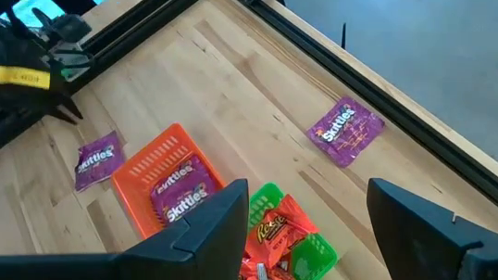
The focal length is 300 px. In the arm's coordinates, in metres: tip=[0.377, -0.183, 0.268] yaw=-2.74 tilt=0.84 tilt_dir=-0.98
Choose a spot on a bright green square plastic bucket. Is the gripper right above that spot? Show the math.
Bright green square plastic bucket: pixel (313, 254)
Going straight down, the gripper lands at: (345, 260)
Error right in the image ≈ -0.034 m
Error up in the image ≈ 0.006 m
Image right, in the arm's axes = (cos(yaw), sin(yaw)) = (cos(-2.74), sin(-2.74)) = (-0.920, -0.391)
Image up, in the arm's axes = (-sin(yaw), cos(yaw)) = (0.391, -0.920)
Move = error right × image right + error up × image up = -0.034 × (-0.920, -0.391) + 0.006 × (0.391, -0.920) = (0.034, 0.008) m
Goal = tip + move = (0.377, -0.183) + (0.034, 0.008) = (0.411, -0.175) m
Distance to move = √(0.034² + 0.008²) = 0.035 m
Lined up (within 0.02 m)? 0.035 ≥ 0.02, so no
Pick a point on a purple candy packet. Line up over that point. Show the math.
Purple candy packet: pixel (181, 190)
Going straight down, the gripper lands at: (345, 260)
Error right in the image ≈ -0.205 m
Error up in the image ≈ 0.086 m
Image right, in the arm's axes = (cos(yaw), sin(yaw)) = (cos(-2.74), sin(-2.74)) = (-0.920, -0.391)
Image up, in the arm's axes = (-sin(yaw), cos(yaw)) = (0.391, -0.920)
Move = error right × image right + error up × image up = -0.205 × (-0.920, -0.391) + 0.086 × (0.391, -0.920) = (0.222, 0.001) m
Goal = tip + move = (0.377, -0.183) + (0.222, 0.001) = (0.599, -0.182) m
Distance to move = √(0.222² + 0.001²) = 0.222 m
Already lined up (within 0.02 m)? 0.222 ≥ 0.02, so no
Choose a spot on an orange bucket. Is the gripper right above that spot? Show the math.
Orange bucket: pixel (171, 148)
Going straight down, the gripper lands at: (345, 260)
Error right in the image ≈ -0.225 m
Error up in the image ≈ 0.145 m
Image right, in the arm's axes = (cos(yaw), sin(yaw)) = (cos(-2.74), sin(-2.74)) = (-0.920, -0.391)
Image up, in the arm's axes = (-sin(yaw), cos(yaw)) = (0.391, -0.920)
Move = error right × image right + error up × image up = -0.225 × (-0.920, -0.391) + 0.145 × (0.391, -0.920) = (0.264, -0.045) m
Goal = tip + move = (0.377, -0.183) + (0.264, -0.045) = (0.641, -0.228) m
Distance to move = √(0.264² + (-0.045)²) = 0.268 m
Lined up (within 0.02 m)? 0.268 ≥ 0.02, so no
